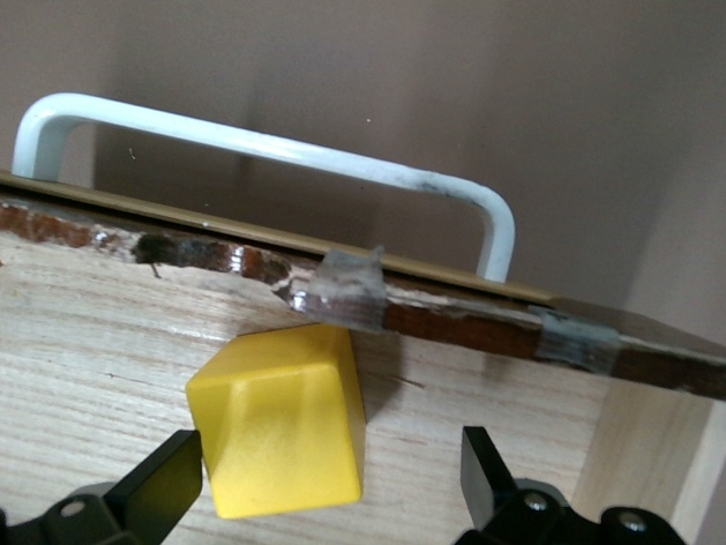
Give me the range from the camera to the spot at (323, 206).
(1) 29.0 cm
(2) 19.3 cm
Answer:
1
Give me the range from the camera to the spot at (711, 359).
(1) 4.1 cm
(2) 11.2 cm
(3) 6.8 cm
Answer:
2
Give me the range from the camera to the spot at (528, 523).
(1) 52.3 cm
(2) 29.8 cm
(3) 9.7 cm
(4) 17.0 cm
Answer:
3
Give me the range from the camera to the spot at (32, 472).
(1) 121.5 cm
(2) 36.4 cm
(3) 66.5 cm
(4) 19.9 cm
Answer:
4
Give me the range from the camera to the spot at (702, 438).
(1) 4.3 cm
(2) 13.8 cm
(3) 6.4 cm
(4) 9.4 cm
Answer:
2
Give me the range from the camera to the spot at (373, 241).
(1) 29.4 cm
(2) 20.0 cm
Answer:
1
